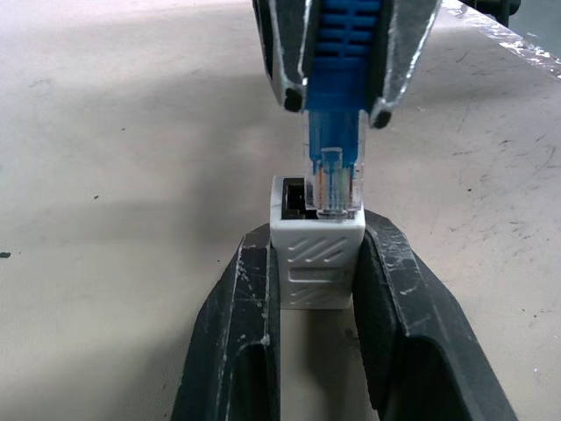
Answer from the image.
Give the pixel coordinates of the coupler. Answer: (316, 249)
